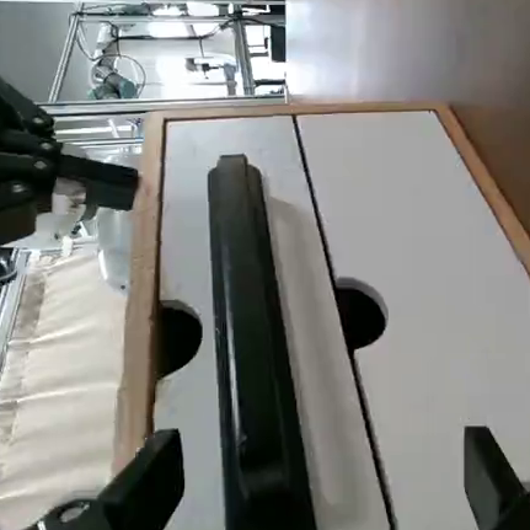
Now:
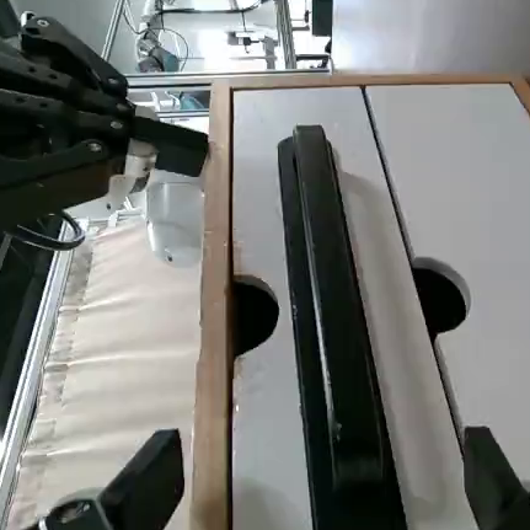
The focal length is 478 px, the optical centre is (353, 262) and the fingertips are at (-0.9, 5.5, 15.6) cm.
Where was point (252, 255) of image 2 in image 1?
[179, 280]
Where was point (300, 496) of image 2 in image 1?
[215, 511]
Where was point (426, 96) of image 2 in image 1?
[354, 124]
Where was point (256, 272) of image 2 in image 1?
[182, 297]
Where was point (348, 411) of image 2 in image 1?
[255, 423]
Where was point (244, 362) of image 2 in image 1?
[165, 384]
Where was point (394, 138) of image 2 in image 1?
[322, 164]
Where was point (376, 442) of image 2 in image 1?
[280, 451]
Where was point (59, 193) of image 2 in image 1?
out of view
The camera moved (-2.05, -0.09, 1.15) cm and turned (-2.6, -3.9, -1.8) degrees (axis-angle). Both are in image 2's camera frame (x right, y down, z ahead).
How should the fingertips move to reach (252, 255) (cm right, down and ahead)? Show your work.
Match in image 1: (179, 280)
Lens distortion: small
With the camera's turn undone = (179, 280) rotated by (2.6, 3.9, 1.8) degrees = (215, 253)
Parallax in x = 215 − 252 = -37 px
Pixels from centre = 215 − 353 = -138 px
Depth = (focal length × move right − pixels from centre × move ahead) / parallax = (478 × (-2.05) − (-138) × 1.15) / (-37) = (-979.9 − (-158.7)) / (-37) = -821.2 / (-37) = 22.2 cm
Right of the camera = (x − centre x) × depth / focal length = (252 − 353) × 22.2 / 478 = -4.7 cm
Down from the camera = (y − centre y) × depth / focal length = (255 − 262) × 22.2 / 478 = -0.3 cm
From the fingertips = (right, down, depth) − fingertips = (-4.7, -0.3, 22.2) − (-0.9, 5.5, 15.6) = (-3.8, -5.8, 6.6) cm
Would closing now pinch that exact spot? no
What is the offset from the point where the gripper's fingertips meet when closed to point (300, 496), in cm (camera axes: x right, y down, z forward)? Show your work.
Match in image 1: (215, 511)
Lens distortion: small
With the camera's turn undone = (215, 511) rotated by (2.6, 3.9, 1.8) degrees = (245, 476)
Parallax in x = 245 − 300 = -55 px
Pixels from centre = 245 − 353 = -108 px
Depth = (focal length × move right − pixels from centre × move ahead) / parallax = (478 × (-2.05) − (-108) × 1.15) / (-55) = (-979.9 − (-124.2)) / (-55) = -855.7 / (-55) = 15.6 cm
Right of the camera = (x − centre x) × depth / focal length = (300 − 353) × 15.6 / 478 = -1.7 cm
Down from the camera = (y − centre y) × depth / focal length = (496 − 262) × 15.6 / 478 = 7.6 cm
From the fingertips = (right, down, depth) − fingertips = (-1.7, 7.6, 15.6) − (-0.9, 5.5, 15.6) = (-0.8, 2.1, 0.0) cm
Would closing now pinch that exact spot? no
